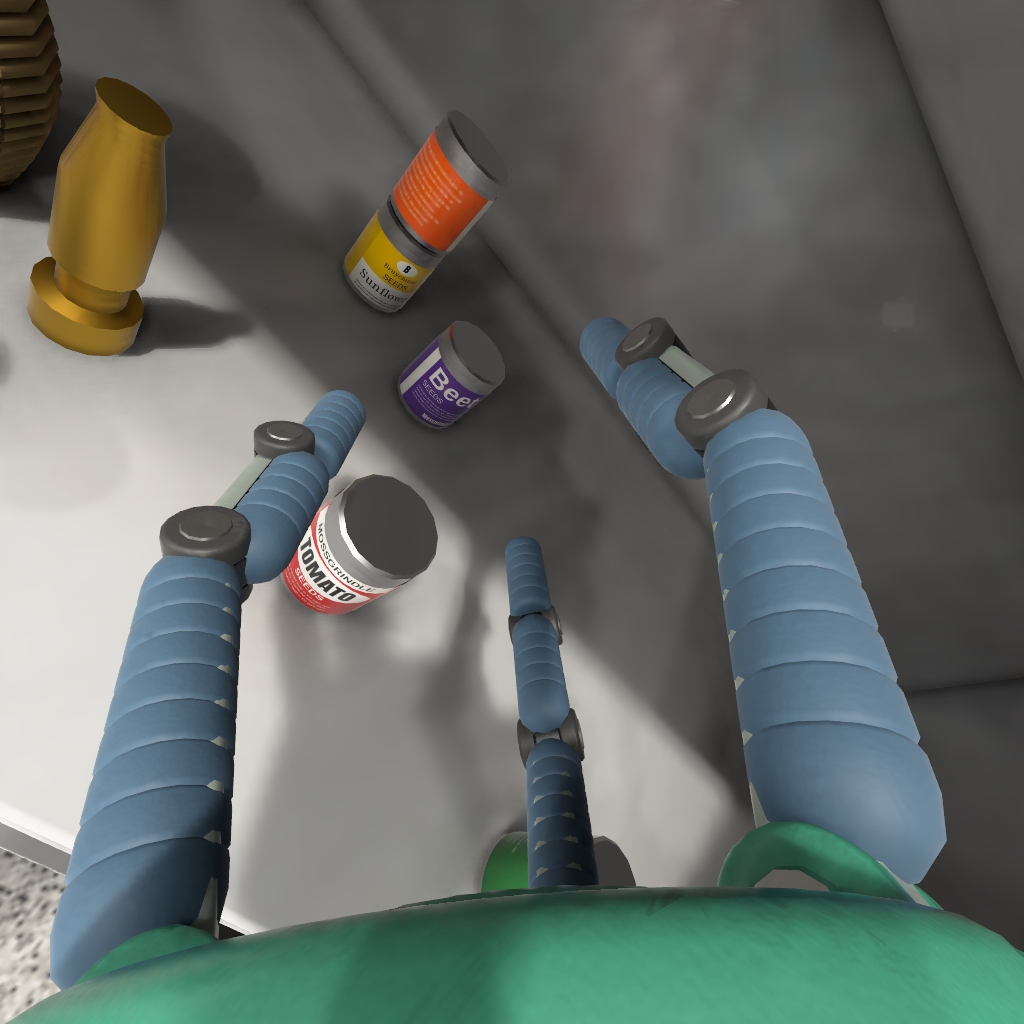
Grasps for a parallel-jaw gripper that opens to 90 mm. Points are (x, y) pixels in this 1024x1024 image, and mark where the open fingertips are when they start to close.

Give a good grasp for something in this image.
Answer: [[414, 336], [483, 418]]

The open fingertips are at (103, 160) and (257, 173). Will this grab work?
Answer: No

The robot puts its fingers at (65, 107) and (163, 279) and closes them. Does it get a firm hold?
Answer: Yes

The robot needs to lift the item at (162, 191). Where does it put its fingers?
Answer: [[5, 141], [202, 239]]

